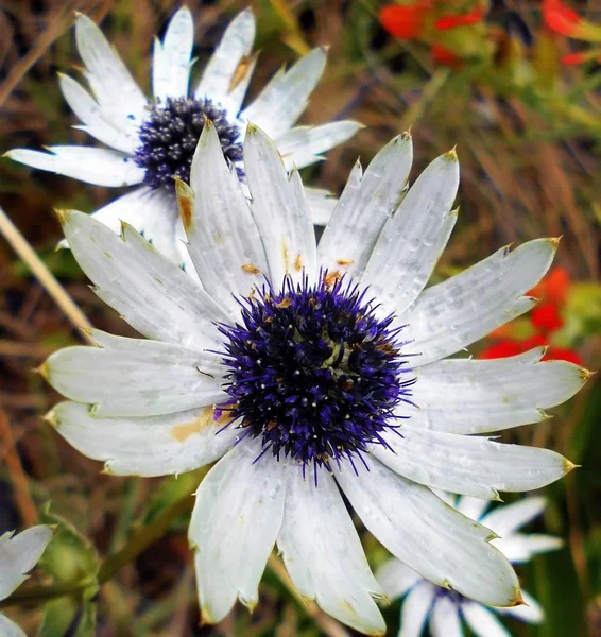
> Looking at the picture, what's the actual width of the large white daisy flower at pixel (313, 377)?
approx. 2.3 in
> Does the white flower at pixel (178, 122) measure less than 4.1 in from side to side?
yes
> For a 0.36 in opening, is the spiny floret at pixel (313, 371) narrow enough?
no
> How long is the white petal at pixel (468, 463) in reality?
approx. 0.9 in
